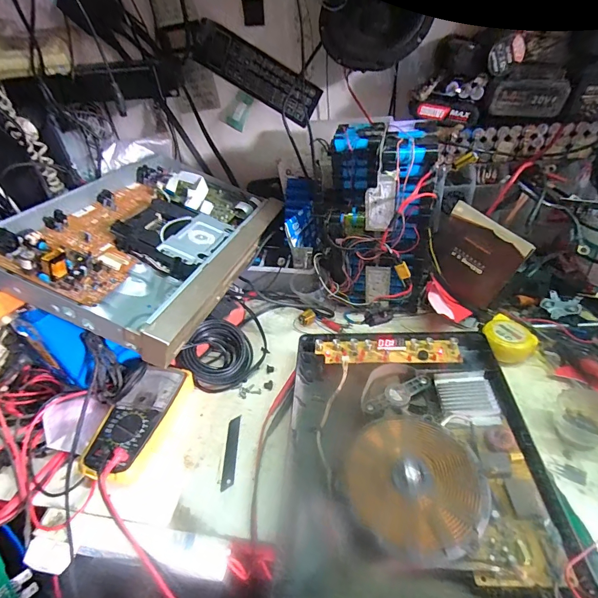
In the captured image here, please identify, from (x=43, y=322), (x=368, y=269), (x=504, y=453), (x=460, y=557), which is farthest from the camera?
(x=368, y=269)

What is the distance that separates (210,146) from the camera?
0.716 meters

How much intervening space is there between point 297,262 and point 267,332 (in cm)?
13.4

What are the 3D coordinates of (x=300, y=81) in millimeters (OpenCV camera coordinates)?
(3, -383, 637)

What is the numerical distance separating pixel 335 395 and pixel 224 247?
0.886 feet

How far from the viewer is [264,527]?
0.399 m

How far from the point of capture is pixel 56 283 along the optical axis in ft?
1.465

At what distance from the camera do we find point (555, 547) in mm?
321

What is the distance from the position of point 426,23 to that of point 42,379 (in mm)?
773

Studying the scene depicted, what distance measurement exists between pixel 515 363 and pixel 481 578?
29.3 cm

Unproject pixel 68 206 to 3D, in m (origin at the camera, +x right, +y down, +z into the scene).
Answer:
(-0.344, -0.138, 0.541)

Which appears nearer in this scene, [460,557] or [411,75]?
[460,557]

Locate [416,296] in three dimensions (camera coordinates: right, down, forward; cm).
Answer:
(20.2, -0.5, 62.2)

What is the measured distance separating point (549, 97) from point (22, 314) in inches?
31.37

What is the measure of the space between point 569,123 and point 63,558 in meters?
0.898

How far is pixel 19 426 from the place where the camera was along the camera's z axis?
0.486m

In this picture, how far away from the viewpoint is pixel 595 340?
52.5cm

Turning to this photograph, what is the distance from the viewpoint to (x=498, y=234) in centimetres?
55.5

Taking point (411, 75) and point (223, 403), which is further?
point (411, 75)

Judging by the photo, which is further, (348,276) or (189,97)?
(189,97)

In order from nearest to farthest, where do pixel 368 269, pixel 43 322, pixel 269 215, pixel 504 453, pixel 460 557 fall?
pixel 460 557 → pixel 504 453 → pixel 43 322 → pixel 368 269 → pixel 269 215

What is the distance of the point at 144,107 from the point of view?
70.8cm

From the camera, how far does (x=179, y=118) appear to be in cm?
70.0
